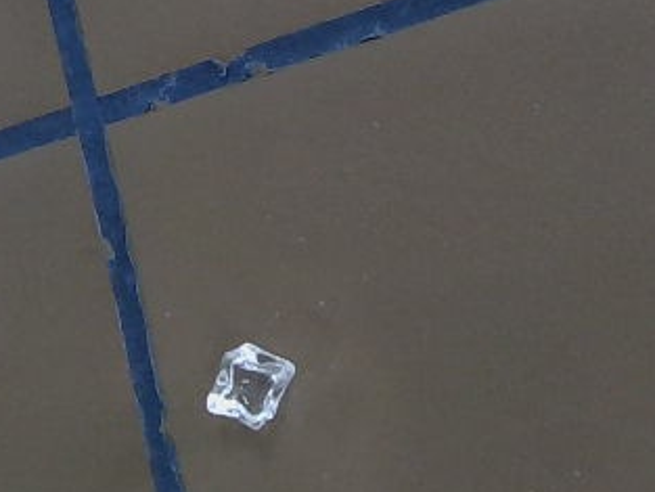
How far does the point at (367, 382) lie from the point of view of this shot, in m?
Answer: 0.293 metres.
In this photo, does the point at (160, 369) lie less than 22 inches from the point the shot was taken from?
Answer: Yes.
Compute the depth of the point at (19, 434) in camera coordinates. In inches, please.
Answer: 12.9 inches.
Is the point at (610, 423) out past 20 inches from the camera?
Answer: No.
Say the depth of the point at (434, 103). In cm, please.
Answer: 28.4 centimetres.
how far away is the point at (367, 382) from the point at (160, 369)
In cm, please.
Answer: 6.8 centimetres.
